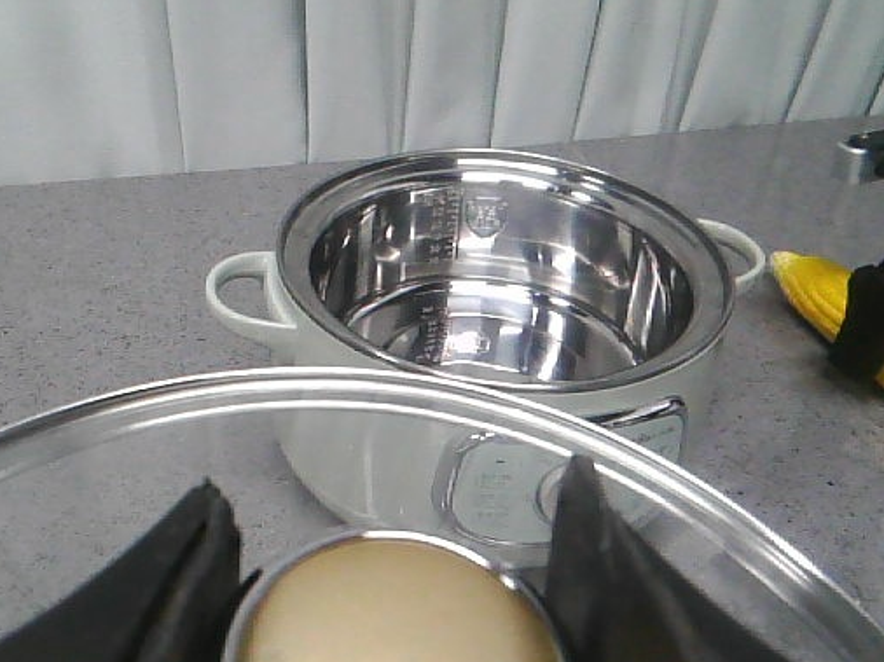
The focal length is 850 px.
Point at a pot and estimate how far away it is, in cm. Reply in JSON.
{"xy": [524, 275], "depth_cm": 54.2}
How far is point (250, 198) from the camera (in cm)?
75.3
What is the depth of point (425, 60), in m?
0.79
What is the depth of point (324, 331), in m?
0.39
